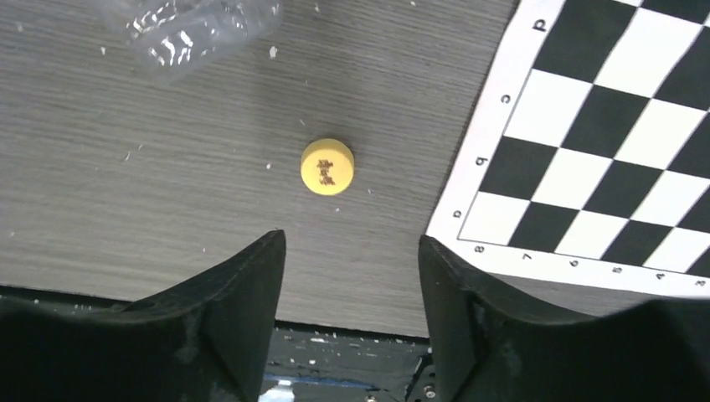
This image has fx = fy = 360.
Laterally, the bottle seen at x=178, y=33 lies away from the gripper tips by 7.9 cm to the left.
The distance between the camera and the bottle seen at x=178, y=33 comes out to 16.5 cm.
